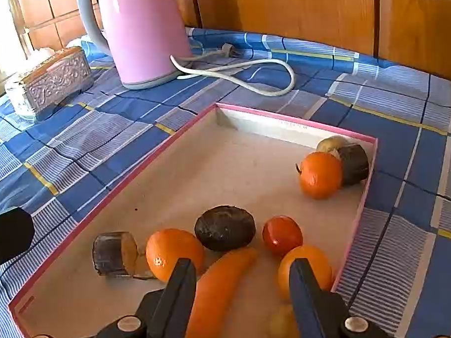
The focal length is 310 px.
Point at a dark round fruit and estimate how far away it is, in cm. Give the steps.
Pixel: (224, 228)
Edges: (196, 237), (254, 219)
Size in pixels = √((254 - 196)² + (237 - 219)²) = 61 px
Real size ≈ 4.3 cm
Distance = focal length · real size / size in pixels = 310 · 4.3 / 61 = 21.9 cm
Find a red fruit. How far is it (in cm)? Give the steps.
Pixel: (282, 234)
Edges: (264, 245), (298, 225)
Size in pixels = √((298 - 264)² + (245 - 225)²) = 39 px
Real size ≈ 2.7 cm
Distance = focal length · real size / size in pixels = 310 · 2.7 / 39 = 21.5 cm
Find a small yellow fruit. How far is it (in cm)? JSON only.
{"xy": [282, 327], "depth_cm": 15.7}
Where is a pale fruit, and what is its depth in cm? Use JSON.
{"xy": [330, 143], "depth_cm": 27.8}
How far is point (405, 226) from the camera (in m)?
0.224
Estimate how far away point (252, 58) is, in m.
0.540
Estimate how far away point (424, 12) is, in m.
0.346
